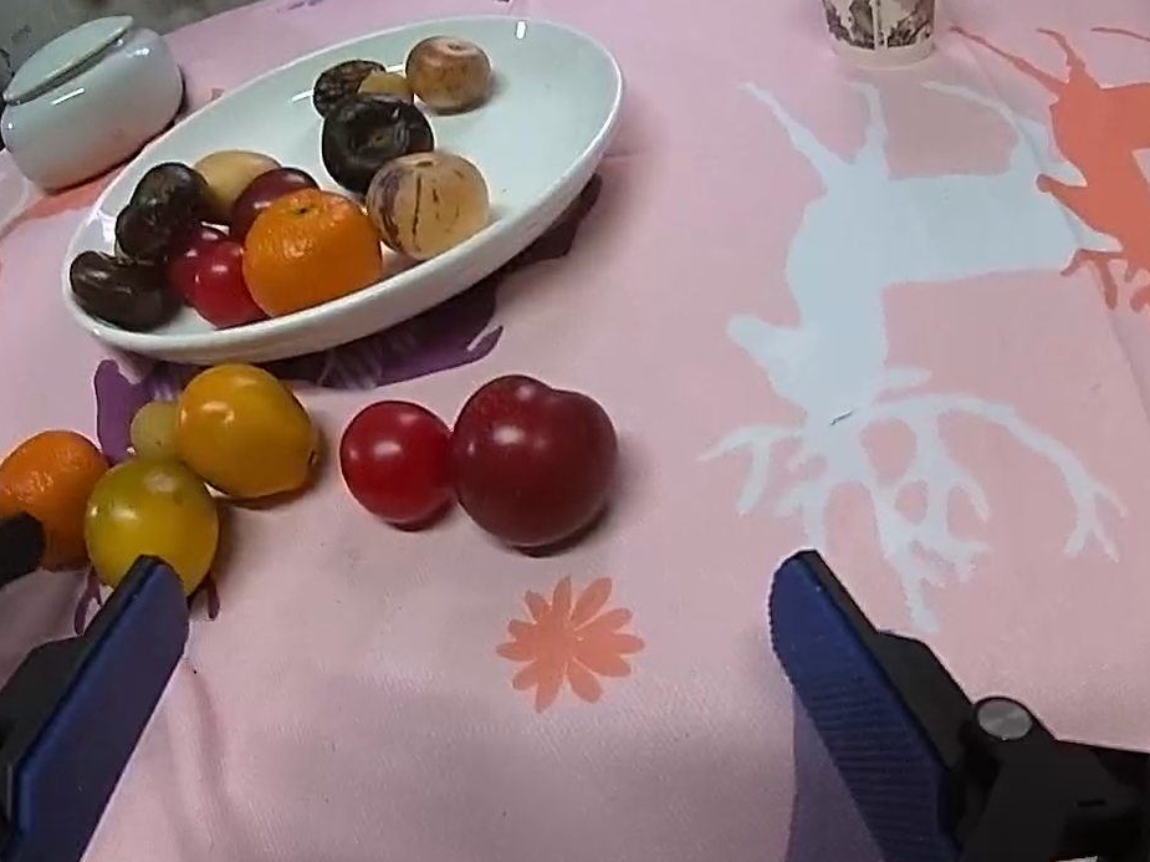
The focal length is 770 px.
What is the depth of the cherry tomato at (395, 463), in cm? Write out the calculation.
Real size ~ 3.3 cm
Opposite edges: (393, 400), (399, 528)
Size in the image = sqrt((399 - 393)**2 + (528 - 400)**2) = 128 px
Distance from the camera = focal length * real size / size in the image = 770 * 3.3 / 128 = 19.9 cm
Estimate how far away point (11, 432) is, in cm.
27.9
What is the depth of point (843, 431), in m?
0.180
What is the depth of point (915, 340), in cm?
19.1
